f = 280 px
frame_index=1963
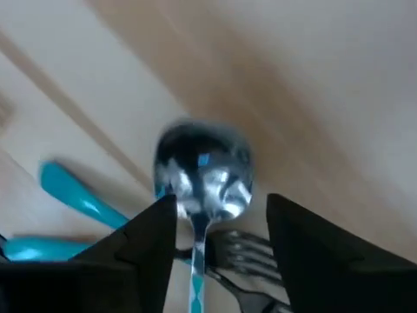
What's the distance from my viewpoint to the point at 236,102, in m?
0.115 m.

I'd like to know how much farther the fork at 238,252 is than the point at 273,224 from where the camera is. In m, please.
0.042 m.

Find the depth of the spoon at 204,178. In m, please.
0.112 m.

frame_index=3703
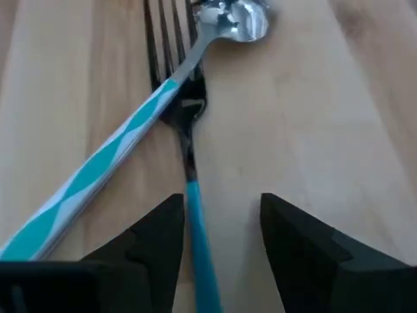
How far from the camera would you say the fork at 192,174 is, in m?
0.110 m.

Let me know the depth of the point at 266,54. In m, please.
0.134 m.

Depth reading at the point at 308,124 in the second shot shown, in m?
0.119 m.

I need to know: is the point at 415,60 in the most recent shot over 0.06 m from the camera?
Yep.

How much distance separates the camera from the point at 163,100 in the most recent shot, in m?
0.117 m.

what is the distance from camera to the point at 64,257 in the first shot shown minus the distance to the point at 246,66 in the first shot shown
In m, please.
0.057 m.

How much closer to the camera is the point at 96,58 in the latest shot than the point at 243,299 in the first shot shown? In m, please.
0.022 m.

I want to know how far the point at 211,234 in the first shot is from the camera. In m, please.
0.140 m.

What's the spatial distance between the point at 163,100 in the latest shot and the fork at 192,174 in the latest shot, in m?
0.034 m.

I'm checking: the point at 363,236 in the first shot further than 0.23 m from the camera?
Nope.

